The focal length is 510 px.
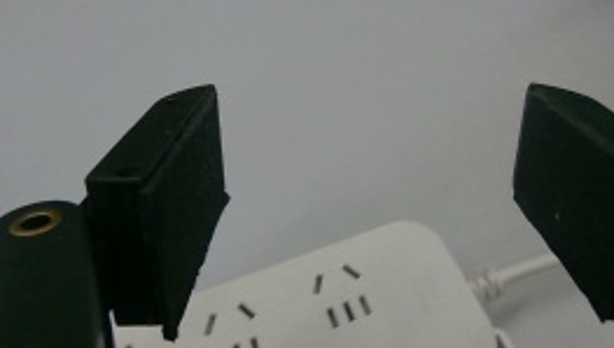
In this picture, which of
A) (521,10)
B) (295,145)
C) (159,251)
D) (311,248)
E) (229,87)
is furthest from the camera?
(521,10)

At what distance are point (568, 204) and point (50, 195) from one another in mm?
260

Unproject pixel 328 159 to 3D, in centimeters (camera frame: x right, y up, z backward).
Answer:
(1.2, 0.8, -27.2)

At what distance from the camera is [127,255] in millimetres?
79

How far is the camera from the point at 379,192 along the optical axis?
257 millimetres

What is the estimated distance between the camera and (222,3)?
368 mm

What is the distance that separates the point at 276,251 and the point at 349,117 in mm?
91

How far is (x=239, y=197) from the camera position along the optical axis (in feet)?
0.864

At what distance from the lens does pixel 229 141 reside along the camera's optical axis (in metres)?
0.286

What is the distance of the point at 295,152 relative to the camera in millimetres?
277

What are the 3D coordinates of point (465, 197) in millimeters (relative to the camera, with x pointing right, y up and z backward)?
(79, -12, -250)

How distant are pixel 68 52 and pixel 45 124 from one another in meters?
0.068

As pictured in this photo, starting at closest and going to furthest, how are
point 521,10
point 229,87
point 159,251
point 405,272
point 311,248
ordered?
point 159,251
point 405,272
point 311,248
point 229,87
point 521,10

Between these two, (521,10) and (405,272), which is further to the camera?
(521,10)

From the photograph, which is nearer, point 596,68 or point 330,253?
point 330,253

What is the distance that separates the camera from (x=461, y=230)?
239 millimetres

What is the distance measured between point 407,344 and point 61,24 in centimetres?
33.1

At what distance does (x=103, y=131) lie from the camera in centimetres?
30.0

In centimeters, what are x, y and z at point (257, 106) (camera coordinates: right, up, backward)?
(-2.9, 4.0, -30.1)

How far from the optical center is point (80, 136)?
11.79 inches

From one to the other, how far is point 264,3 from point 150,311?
0.317m

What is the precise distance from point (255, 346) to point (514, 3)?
28.7 cm

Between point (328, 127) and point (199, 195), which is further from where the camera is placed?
point (328, 127)
